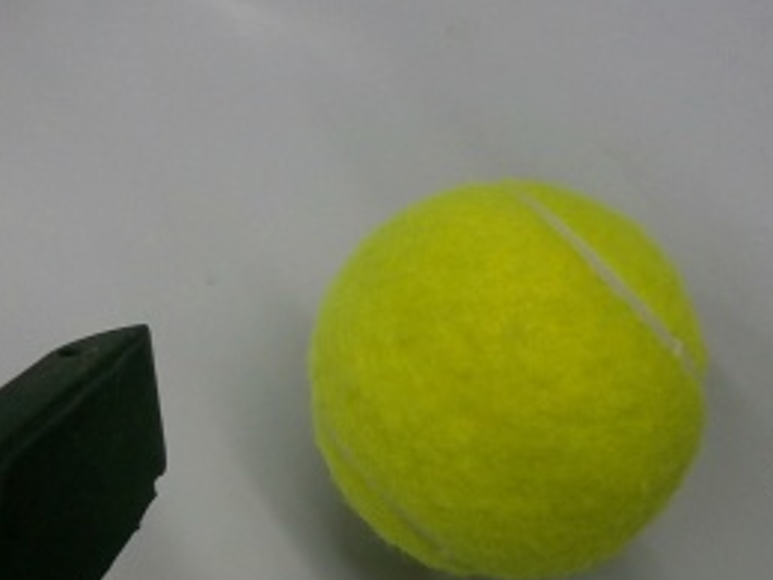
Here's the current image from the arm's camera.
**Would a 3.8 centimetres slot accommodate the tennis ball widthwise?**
No

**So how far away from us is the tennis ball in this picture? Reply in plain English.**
About 8.2 centimetres.

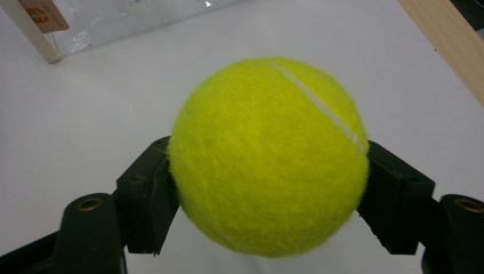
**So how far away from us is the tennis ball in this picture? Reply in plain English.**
About 6.2 centimetres.

